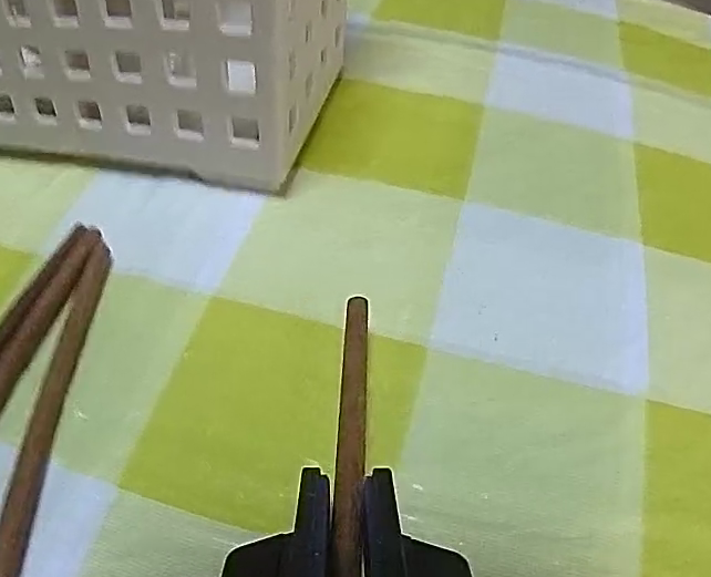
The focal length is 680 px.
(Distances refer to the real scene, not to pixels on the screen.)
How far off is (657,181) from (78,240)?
0.188 meters

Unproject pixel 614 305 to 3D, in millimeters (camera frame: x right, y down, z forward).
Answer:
(71, 4, 179)

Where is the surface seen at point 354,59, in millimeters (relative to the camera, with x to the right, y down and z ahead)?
(0, -91, 262)

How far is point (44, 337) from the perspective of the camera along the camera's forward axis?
16.3 centimetres

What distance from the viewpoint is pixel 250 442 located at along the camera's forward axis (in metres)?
0.147

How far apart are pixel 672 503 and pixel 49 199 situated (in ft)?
0.640

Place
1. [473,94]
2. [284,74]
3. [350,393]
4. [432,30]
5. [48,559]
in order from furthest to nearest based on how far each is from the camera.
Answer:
[432,30] > [473,94] > [284,74] > [350,393] > [48,559]

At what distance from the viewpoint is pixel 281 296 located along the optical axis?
17.6cm

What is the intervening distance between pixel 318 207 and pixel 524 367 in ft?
0.250

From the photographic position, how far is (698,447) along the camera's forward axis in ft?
0.490

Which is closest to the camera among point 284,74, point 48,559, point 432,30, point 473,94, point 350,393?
point 48,559

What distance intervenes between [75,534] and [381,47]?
0.218 meters

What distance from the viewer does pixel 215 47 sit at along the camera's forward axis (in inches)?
6.53

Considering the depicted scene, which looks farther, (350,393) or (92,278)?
(92,278)

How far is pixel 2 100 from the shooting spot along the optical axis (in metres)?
0.194

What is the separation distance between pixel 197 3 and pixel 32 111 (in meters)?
0.075

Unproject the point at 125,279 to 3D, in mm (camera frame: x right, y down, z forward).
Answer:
(-62, -3, 178)

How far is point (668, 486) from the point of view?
0.142 m

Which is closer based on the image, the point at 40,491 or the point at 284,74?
the point at 40,491

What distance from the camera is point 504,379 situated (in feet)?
0.530

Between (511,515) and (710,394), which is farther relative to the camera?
(710,394)

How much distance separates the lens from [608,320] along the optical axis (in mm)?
175

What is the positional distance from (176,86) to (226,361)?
0.252ft
